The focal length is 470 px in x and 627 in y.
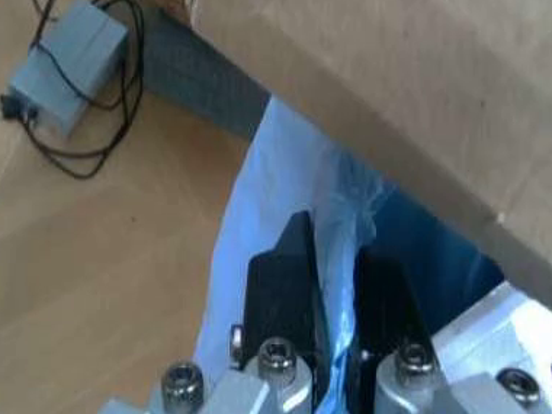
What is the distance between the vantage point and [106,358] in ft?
2.722

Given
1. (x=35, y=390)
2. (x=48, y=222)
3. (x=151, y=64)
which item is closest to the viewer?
(x=35, y=390)

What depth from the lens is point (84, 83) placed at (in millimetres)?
1013

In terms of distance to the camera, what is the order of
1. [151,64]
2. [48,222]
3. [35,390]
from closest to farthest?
[35,390]
[48,222]
[151,64]

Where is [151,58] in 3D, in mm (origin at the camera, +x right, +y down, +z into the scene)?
(-274, -245, 1057)

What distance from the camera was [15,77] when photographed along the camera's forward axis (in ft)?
3.171

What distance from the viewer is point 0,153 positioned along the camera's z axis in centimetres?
93.5

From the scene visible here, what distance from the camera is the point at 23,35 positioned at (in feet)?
3.497

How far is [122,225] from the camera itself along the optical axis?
948 millimetres

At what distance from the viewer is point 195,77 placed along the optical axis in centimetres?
105.6

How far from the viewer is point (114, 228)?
0.941 metres

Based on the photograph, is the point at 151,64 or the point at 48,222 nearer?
the point at 48,222

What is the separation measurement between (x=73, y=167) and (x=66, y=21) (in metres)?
0.272

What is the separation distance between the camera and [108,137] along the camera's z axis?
102.3 centimetres

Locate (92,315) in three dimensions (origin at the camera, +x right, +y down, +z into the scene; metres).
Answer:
(-0.335, 0.150, 0.855)

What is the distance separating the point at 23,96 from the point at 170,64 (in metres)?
0.300

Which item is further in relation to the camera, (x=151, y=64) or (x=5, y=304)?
(x=151, y=64)

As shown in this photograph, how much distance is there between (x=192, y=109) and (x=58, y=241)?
37.3 centimetres

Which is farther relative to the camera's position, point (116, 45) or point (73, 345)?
point (116, 45)

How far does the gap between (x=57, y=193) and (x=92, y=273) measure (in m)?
0.150

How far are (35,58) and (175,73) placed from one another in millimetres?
287

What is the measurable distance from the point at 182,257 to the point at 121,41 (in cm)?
42.0

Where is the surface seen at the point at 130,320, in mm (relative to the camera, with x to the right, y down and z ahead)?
(-271, 158, 871)
